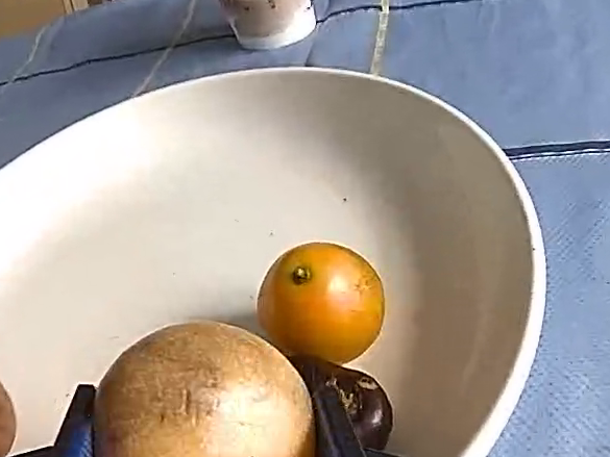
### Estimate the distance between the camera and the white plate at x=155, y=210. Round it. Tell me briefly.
I'd estimate 12 inches.

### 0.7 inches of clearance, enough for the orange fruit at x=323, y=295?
No

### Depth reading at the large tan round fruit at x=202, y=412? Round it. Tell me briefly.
Approximately 4 inches.

